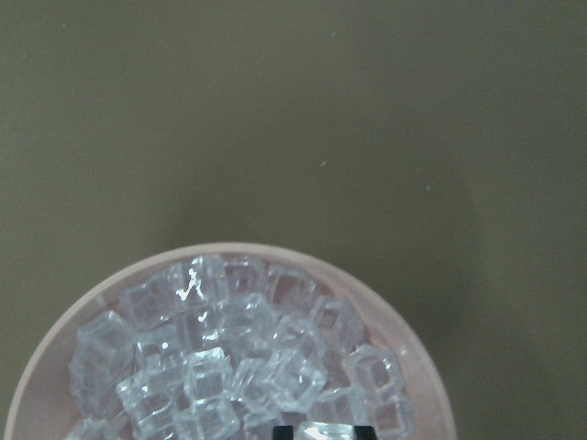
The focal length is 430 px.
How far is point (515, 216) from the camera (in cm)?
27.6
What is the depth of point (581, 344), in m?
0.282
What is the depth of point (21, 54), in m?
0.269
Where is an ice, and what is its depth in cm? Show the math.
Position in the image: (382, 367)
Endpoints: (357, 384), (396, 357)
Size in the image = sqrt((396 - 357)**2 + (384 - 357)**2) = 47 px
Physical size ~ 2.5 cm
Distance from the camera = focal length * physical size / size in the image = 430 * 2.5 / 47 = 22.9 cm
